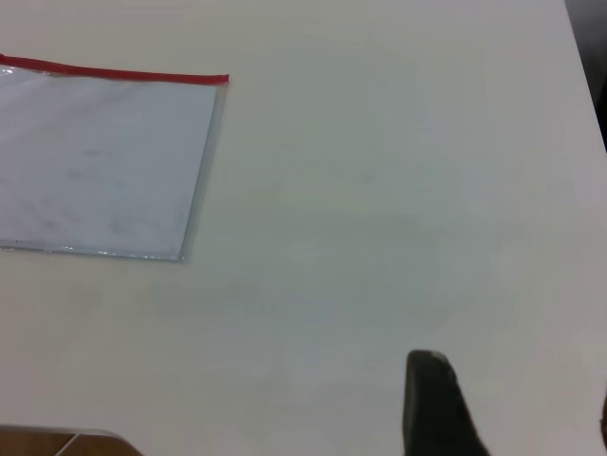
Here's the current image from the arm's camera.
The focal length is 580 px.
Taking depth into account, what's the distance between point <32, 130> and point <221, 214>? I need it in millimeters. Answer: 225 mm
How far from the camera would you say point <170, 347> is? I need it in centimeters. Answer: 49.3 cm
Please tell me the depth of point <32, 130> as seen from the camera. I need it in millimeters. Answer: 606 mm
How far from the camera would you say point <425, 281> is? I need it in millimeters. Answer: 518 mm
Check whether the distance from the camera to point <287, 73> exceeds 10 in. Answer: yes
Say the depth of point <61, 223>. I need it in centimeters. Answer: 54.9 cm
